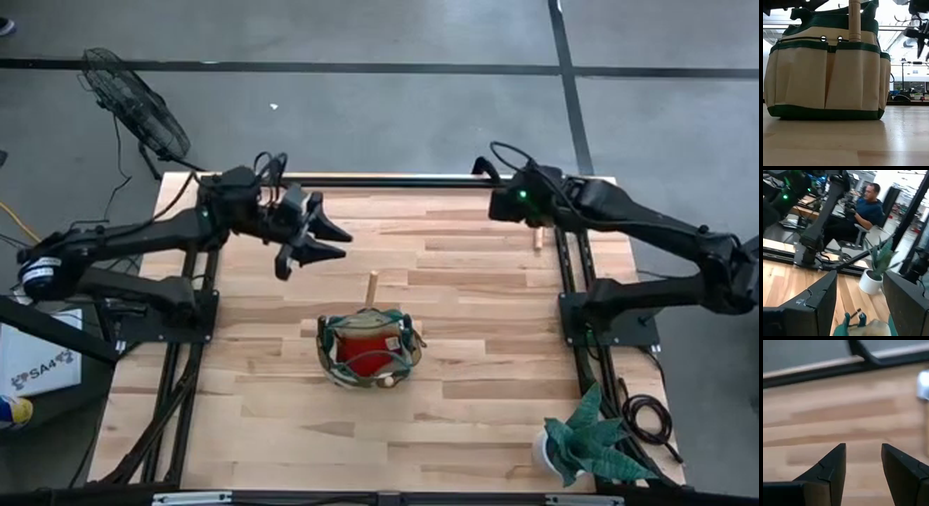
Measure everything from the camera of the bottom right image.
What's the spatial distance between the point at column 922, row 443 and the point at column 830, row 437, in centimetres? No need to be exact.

About 17 centimetres

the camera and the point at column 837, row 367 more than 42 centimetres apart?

No

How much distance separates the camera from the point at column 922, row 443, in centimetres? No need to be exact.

About 26 centimetres

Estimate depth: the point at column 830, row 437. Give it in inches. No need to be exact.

About 12 inches

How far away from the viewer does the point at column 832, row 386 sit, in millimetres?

About 328 millimetres

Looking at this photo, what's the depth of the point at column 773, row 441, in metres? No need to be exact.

About 0.34 metres

